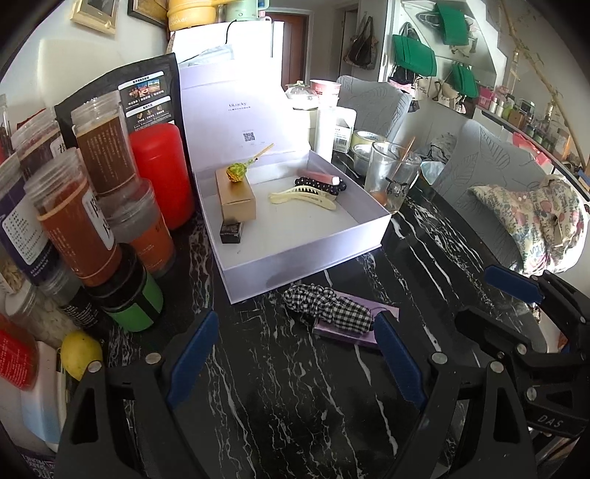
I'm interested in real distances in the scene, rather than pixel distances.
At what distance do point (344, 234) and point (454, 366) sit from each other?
20.3cm

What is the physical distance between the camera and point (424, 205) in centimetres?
40.6

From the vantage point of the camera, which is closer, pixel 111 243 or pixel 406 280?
pixel 111 243

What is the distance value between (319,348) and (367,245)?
0.154m

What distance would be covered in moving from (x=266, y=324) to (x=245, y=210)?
0.148m

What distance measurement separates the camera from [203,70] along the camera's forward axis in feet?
1.078

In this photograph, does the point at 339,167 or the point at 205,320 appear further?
the point at 339,167

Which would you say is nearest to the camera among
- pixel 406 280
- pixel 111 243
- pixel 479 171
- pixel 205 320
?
pixel 205 320

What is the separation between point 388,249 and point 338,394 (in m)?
0.216

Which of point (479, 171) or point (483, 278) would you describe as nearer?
point (483, 278)

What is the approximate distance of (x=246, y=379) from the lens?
0.618 feet

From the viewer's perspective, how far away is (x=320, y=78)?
270.4 centimetres

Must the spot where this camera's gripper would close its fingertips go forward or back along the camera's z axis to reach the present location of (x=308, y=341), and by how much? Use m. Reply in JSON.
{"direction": "forward", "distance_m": 0.089}

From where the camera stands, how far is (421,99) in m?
1.589

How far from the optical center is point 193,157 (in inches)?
13.15

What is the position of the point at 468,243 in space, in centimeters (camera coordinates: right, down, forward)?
(33.3, -1.1, 33.8)

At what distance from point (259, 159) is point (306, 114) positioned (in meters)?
0.170

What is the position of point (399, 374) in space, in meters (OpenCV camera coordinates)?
(0.045, 0.053, 0.078)

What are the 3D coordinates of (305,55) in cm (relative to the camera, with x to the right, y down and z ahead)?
(19.3, -318.6, 270.9)

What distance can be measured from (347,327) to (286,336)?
6.4 cm

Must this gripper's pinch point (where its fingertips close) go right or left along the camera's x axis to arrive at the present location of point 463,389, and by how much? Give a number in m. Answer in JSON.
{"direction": "right", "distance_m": 0.062}

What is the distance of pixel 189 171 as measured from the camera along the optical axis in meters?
0.356

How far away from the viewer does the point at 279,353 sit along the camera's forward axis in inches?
8.23

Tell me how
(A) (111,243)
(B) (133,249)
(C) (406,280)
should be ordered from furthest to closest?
(C) (406,280), (B) (133,249), (A) (111,243)

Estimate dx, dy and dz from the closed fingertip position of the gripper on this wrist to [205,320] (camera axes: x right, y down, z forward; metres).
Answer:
(-0.042, -0.001, -0.031)

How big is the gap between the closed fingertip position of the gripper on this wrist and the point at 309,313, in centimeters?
9.4

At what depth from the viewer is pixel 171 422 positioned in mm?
42
